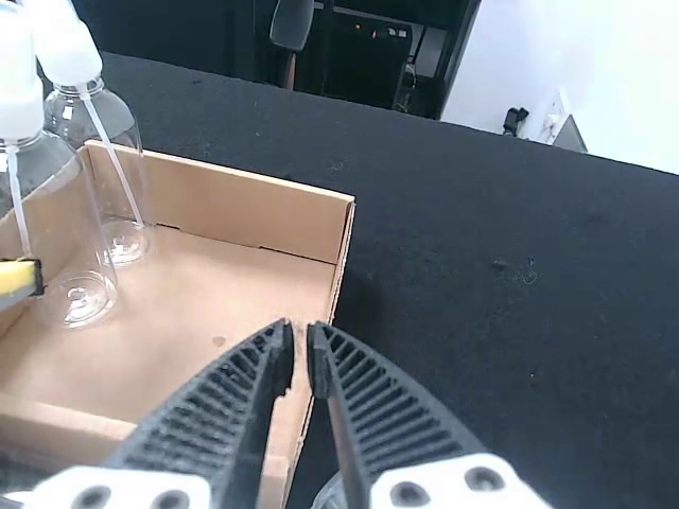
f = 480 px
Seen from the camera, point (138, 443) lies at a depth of 0.087 m.
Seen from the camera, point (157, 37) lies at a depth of 0.710 m.
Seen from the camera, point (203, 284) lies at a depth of 0.267 m.
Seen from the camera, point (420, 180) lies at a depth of 0.363 m.
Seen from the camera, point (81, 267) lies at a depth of 0.260 m.
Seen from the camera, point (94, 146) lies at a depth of 0.212 m.
